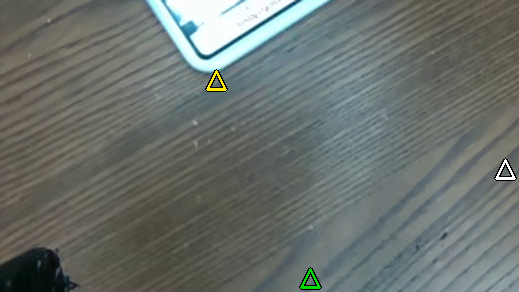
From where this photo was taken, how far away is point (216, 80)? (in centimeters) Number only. 27.6
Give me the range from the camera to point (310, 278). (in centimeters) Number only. 28.5
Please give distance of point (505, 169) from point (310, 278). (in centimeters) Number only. 11.9
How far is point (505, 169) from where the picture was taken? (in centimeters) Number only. 27.9
